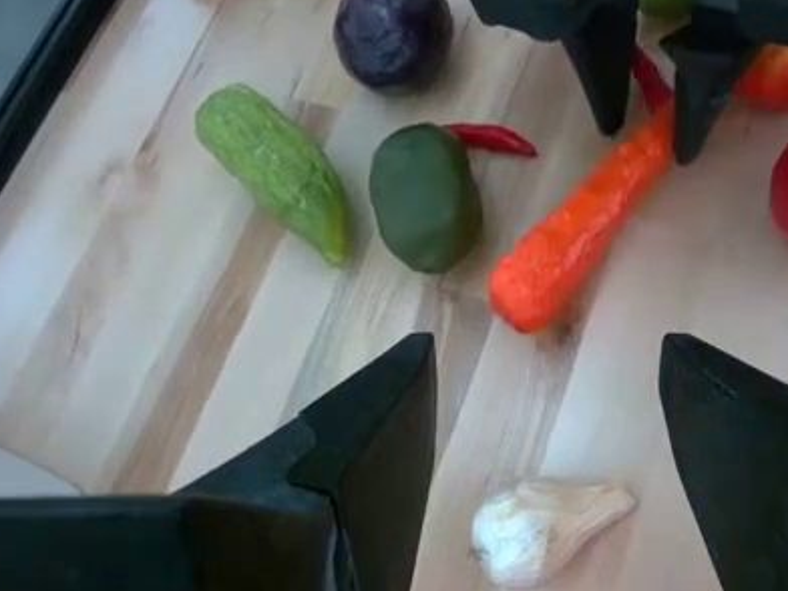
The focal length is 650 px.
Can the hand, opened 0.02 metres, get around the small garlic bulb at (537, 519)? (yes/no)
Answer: No
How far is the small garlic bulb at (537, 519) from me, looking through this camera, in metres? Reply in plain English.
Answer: The camera sees the small garlic bulb at (537, 519) at a depth of 0.24 metres.
